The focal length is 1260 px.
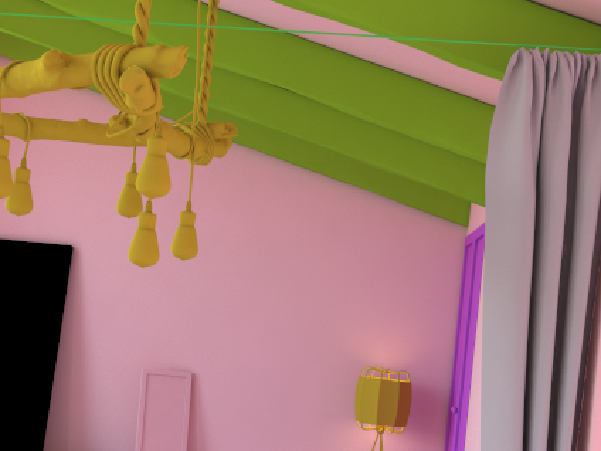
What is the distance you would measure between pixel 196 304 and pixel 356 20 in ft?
19.4

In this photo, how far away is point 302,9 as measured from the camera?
4.61 metres

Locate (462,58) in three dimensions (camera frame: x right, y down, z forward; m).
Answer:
(0.56, -0.58, 4.47)

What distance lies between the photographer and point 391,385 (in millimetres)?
9540

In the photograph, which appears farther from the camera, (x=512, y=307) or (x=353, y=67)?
(x=353, y=67)

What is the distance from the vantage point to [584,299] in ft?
13.4

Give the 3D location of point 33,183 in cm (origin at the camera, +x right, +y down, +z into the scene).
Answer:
(-221, -35, 1030)

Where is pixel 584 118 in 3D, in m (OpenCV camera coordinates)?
(0.92, -0.35, 4.17)

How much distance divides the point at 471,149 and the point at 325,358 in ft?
13.0

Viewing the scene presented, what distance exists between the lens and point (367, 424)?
1002 centimetres

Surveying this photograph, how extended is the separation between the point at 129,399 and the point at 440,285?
2.67m

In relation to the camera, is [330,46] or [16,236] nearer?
[330,46]

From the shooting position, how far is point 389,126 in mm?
6555

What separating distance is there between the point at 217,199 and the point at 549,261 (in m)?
6.27

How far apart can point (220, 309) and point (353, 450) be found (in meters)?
1.55

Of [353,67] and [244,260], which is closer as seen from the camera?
[353,67]

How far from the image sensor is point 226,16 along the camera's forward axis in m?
6.56

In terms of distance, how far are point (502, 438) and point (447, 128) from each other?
2.61m

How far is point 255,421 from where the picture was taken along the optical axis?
397 inches

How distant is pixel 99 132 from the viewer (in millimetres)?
4678

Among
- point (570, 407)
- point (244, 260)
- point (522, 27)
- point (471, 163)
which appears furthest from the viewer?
point (244, 260)

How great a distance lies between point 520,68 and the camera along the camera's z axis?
13.8 feet

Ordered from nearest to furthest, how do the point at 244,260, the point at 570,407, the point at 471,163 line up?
the point at 570,407 → the point at 471,163 → the point at 244,260
